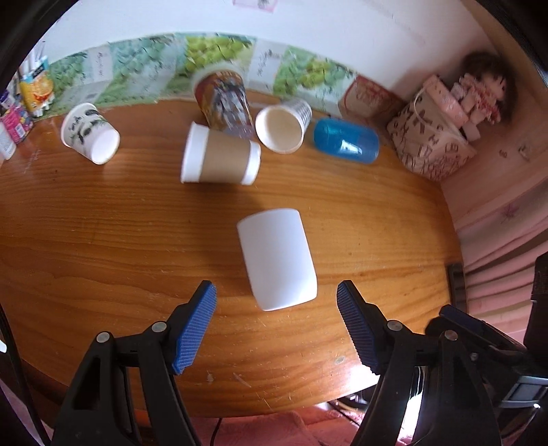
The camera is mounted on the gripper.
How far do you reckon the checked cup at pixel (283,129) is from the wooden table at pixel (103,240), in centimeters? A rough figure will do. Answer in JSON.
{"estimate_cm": 29}

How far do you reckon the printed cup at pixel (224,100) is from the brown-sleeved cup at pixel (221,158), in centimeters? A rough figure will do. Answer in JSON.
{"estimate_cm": 10}

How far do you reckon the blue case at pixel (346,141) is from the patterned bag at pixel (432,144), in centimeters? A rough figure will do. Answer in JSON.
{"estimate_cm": 24}

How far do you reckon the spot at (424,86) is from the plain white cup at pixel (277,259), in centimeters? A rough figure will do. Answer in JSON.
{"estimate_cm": 51}

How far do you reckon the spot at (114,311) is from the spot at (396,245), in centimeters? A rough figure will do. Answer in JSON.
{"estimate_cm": 42}

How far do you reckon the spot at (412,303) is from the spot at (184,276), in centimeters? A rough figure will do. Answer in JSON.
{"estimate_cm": 35}

